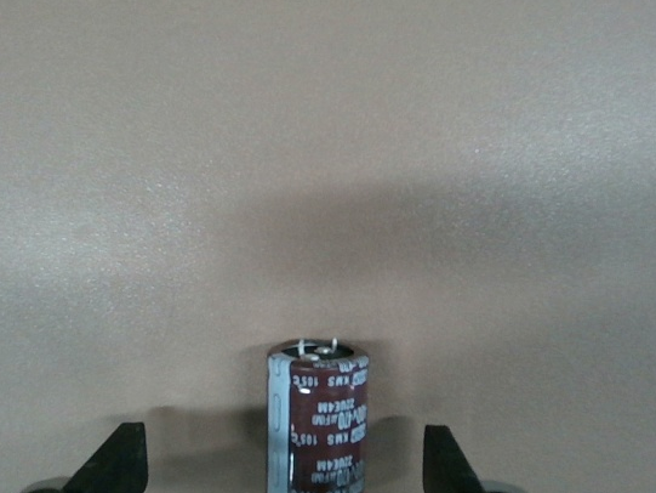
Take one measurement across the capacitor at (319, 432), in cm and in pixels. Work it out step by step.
Actual span ≈ 2.8 cm
Edges: (268, 432), (365, 432)
Span in pixels = 365 - 268 = 97 px
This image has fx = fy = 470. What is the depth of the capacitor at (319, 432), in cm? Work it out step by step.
Depth = focal length · actual span / span in pixels = 470 · 2.8 / 97 = 13.6 cm
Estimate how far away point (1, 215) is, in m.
0.15
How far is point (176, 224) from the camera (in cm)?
15.3
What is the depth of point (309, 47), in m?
0.15
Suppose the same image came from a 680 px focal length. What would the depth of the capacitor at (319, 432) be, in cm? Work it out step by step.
Depth = focal length · actual span / span in pixels = 680 · 2.8 / 97 = 19.6 cm
